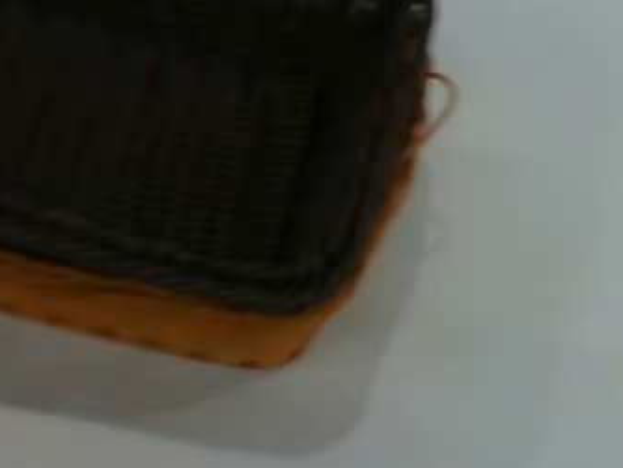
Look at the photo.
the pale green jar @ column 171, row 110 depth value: no pale green jar visible
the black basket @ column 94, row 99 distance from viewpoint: 64.7 centimeters
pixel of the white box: not in view
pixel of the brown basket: column 38, row 286
